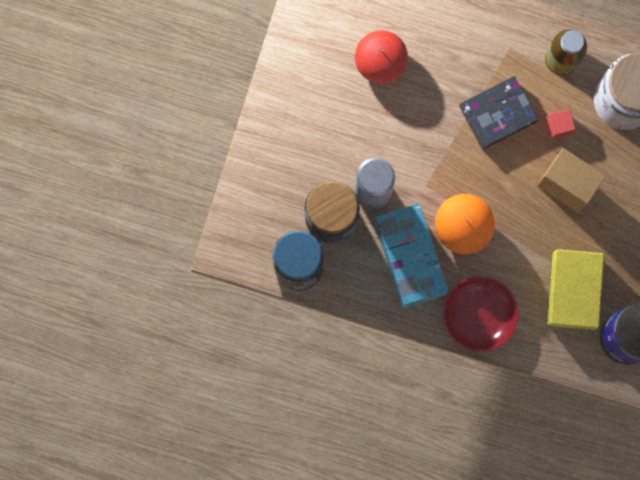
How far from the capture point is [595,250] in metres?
2.679

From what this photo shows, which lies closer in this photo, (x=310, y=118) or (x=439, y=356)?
(x=310, y=118)

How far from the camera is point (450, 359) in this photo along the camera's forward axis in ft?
11.485

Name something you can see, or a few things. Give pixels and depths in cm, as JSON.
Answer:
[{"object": "jar", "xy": [331, 212], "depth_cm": 258.3}, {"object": "bowl", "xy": [480, 314], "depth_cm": 266.4}]

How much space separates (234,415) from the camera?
348.8 centimetres

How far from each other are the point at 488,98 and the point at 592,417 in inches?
39.53

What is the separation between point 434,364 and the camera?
3.500m

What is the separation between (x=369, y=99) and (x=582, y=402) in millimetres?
1022

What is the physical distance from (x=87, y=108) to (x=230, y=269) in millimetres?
981

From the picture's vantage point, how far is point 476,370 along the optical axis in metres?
3.498

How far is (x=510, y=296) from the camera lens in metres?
2.650

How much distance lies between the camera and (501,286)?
2.652 metres

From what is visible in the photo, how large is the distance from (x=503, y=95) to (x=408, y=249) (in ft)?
0.879

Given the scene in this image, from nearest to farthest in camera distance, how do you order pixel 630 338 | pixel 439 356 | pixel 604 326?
1. pixel 630 338
2. pixel 604 326
3. pixel 439 356

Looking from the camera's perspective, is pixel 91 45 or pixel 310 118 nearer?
pixel 310 118

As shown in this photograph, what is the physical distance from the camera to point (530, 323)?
2667 mm

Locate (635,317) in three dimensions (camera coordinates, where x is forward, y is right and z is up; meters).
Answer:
(2.453, 0.412, -0.101)

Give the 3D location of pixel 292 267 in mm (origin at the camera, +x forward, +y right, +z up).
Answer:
(2523, -37, -37)
